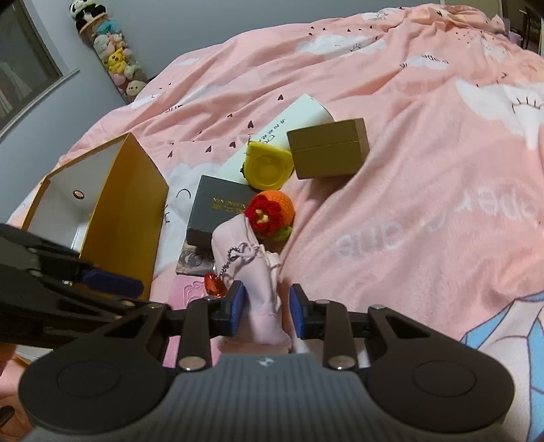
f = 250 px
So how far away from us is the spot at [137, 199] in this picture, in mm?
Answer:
Approx. 276 mm.
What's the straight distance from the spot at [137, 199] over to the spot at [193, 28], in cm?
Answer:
Approx. 190.5 cm.
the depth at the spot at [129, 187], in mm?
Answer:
Approx. 263 mm.
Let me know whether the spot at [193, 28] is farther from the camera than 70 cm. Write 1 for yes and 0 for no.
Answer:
1
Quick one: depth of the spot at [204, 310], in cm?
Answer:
Approx. 8.5 cm.
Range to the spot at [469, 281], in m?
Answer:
Approx. 0.085 m.
